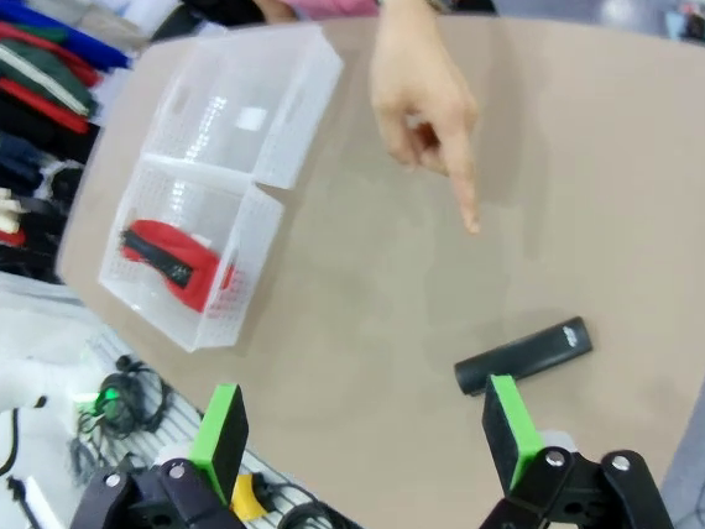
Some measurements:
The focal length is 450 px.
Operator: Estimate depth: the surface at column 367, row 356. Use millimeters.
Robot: Around 461 millimeters.
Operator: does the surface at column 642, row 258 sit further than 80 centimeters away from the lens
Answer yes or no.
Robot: No.
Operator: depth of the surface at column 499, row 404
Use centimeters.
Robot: Around 11.9 centimeters.
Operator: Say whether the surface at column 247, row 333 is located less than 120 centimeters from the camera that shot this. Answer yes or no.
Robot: Yes.
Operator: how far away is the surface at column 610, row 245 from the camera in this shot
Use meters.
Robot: Around 0.356 meters.
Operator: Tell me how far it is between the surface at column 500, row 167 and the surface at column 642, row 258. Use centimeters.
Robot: Around 16.7 centimeters.
